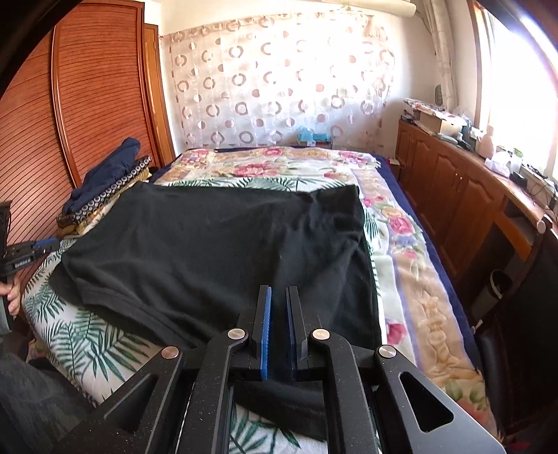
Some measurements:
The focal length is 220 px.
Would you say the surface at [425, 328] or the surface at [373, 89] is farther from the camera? The surface at [373, 89].
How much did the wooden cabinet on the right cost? Can't tell from the photo.
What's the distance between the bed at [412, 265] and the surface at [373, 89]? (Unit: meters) 1.668 m.
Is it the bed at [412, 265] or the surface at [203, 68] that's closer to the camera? The bed at [412, 265].
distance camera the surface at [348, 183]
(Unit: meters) 0.980 m.
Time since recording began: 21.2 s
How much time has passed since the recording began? 21.2 s have passed since the recording began.
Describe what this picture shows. A black gripper reaches toward a large black cloth spread over a bed with leafy and floral bedding, in a room with wooden cabinets and a patterned curtain.
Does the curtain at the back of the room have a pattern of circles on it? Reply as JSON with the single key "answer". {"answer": "yes"}
